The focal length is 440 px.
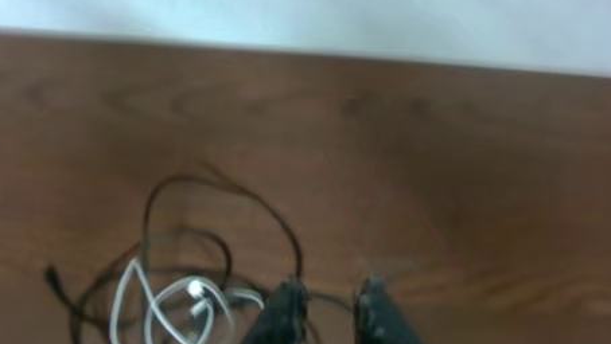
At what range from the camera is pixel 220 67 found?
0.636m

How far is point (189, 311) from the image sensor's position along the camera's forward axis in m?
0.499

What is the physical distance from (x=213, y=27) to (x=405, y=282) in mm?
432

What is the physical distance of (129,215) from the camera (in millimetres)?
544

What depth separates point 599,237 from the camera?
53.8 cm

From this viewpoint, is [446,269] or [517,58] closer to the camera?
[446,269]

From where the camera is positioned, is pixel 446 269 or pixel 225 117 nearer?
pixel 446 269

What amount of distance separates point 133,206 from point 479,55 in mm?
520

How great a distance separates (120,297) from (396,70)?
1.551 feet

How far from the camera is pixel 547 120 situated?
0.608m

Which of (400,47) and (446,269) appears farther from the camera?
(400,47)

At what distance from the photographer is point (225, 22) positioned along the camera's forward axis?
0.607 metres

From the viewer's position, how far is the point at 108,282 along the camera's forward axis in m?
0.510

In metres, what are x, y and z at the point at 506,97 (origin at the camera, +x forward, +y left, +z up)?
(0.623, -0.293, 0.109)

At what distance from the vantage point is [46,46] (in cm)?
64.9

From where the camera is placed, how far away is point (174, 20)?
61.3 centimetres

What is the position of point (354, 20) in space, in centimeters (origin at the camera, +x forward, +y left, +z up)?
(58.4, -6.7, 20.4)

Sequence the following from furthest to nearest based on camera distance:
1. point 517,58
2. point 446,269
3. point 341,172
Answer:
point 517,58, point 341,172, point 446,269

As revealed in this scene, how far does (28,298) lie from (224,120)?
0.311 meters

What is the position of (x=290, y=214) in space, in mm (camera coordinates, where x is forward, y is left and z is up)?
(547, 19, -53)

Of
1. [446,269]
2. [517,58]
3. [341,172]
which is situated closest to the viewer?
[446,269]

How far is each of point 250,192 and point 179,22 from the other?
26.6 cm

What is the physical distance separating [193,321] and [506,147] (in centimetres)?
46.0
